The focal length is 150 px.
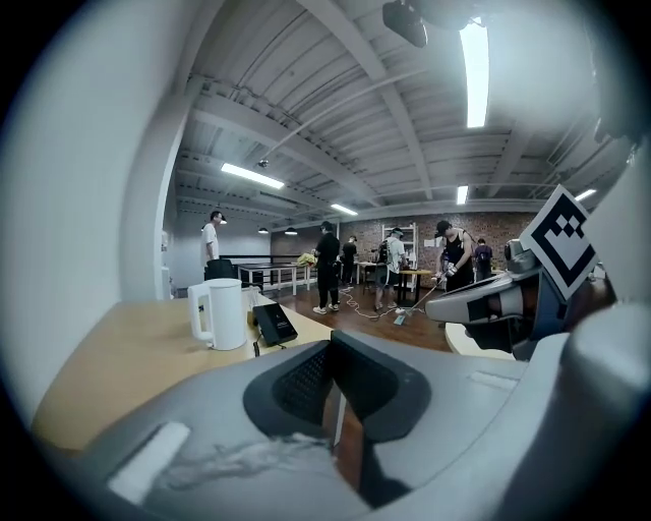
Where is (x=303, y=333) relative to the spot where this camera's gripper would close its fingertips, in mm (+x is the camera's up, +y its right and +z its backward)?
(-269, -108, -473)

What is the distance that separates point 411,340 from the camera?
1674 millimetres

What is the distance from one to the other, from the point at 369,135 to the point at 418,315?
3166mm

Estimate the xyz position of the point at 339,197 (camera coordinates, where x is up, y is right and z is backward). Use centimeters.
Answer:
(196.6, 38.8, -508.3)

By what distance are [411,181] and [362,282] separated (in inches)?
140.90

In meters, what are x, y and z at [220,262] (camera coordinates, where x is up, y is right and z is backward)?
(-0.085, -1.276, -1.595)

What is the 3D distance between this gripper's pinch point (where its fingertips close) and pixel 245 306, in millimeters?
902

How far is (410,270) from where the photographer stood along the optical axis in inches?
120.89

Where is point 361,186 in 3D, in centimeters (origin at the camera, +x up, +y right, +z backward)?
(173.6, 85.5, -366.0)

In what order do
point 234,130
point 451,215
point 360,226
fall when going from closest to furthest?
1. point 234,130
2. point 451,215
3. point 360,226

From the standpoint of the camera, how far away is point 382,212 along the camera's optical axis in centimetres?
518.0

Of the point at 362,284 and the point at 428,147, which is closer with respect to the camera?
the point at 428,147

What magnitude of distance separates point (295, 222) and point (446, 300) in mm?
6166

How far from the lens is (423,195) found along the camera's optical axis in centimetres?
410.0

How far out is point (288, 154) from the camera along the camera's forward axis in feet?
6.936

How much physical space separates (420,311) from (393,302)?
1.960ft

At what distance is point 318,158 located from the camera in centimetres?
245.5

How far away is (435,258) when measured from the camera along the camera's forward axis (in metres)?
4.100

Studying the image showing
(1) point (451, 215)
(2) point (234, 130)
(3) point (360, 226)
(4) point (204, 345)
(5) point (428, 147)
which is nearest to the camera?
(4) point (204, 345)

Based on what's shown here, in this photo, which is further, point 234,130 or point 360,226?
point 360,226

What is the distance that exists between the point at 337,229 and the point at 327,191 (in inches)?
74.05

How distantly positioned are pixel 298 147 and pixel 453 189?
4149 millimetres

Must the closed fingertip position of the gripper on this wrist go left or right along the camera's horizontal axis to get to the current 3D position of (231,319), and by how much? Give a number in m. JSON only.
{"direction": "left", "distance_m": 0.320}

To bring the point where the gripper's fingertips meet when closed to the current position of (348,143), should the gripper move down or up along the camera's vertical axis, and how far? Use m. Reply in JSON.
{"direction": "up", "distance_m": 1.979}

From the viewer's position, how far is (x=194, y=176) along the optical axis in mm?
2906

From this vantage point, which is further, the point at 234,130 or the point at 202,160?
the point at 202,160

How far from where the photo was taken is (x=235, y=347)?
42.4 cm
